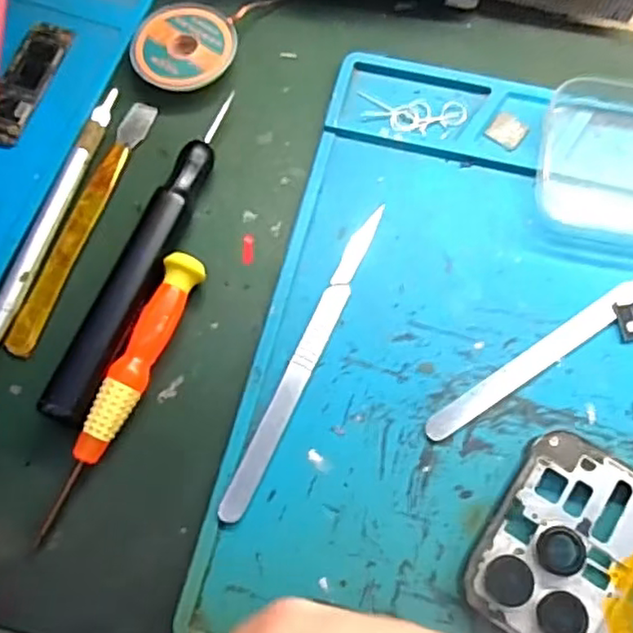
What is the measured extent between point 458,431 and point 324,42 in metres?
0.186

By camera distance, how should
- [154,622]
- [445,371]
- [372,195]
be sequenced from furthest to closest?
[372,195] > [445,371] > [154,622]

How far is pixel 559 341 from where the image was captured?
248mm

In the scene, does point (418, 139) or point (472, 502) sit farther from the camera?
point (418, 139)

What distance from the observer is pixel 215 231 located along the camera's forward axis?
267mm

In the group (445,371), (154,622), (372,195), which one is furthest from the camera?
(372,195)

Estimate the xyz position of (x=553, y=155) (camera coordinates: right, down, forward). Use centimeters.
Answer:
(9.7, -6.6, 27.2)

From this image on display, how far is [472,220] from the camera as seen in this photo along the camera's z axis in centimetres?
26.6

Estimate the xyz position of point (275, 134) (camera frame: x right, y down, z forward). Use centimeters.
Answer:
(-1.8, -7.8, 28.4)

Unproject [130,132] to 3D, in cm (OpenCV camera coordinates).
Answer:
(-8.0, -7.9, 28.1)

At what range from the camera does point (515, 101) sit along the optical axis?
0.281 meters

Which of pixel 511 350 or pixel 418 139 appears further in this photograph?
pixel 418 139

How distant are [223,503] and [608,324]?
15.9cm

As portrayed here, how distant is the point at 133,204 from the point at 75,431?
9.6 centimetres

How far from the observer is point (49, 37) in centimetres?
29.0

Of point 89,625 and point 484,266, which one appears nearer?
point 89,625

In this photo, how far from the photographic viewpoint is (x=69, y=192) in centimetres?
26.6

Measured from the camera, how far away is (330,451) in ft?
0.769

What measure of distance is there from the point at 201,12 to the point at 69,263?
0.126 m

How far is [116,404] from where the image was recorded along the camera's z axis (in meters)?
0.231

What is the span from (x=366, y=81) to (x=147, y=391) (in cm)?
16.3

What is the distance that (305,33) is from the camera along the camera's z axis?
303 millimetres

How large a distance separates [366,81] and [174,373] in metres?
0.152
